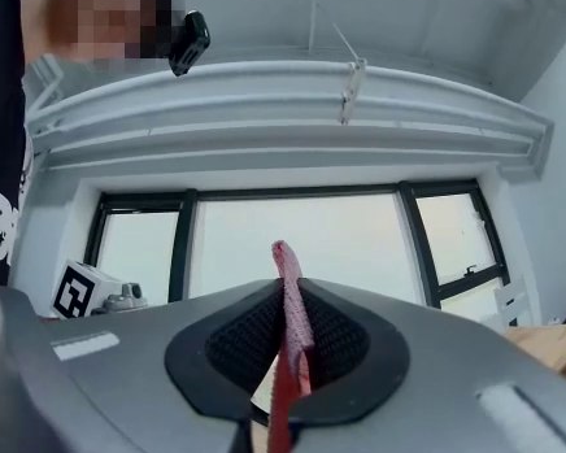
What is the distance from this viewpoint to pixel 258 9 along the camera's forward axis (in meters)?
1.014

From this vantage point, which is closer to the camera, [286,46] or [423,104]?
[423,104]

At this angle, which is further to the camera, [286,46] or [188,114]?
[286,46]

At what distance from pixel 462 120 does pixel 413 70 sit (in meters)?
0.914

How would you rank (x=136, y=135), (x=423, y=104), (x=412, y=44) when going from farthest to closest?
(x=412, y=44) > (x=136, y=135) > (x=423, y=104)

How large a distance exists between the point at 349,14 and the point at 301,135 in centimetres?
133.9

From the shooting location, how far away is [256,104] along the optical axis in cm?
88.9

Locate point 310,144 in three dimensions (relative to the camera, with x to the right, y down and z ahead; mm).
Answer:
(182, -525, 1180)

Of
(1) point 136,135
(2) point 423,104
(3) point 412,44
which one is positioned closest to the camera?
(2) point 423,104

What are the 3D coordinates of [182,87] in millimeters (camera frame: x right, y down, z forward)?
(-507, -653, 742)

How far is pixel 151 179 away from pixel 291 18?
1775mm

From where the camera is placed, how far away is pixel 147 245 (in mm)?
1329

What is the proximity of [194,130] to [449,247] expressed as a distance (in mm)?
2042

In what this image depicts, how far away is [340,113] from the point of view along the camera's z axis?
37.70 inches

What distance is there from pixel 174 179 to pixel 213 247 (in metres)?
0.539

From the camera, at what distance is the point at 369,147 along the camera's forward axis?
3.859 ft

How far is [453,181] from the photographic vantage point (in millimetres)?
1376

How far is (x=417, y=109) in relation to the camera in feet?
2.956

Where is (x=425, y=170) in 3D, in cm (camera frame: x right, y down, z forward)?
(105.2, -36.8, 120.6)

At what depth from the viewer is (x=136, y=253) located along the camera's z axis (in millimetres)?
1313

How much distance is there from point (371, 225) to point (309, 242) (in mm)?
487

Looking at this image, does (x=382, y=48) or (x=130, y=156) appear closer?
(x=130, y=156)

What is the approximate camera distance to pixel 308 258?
1342mm
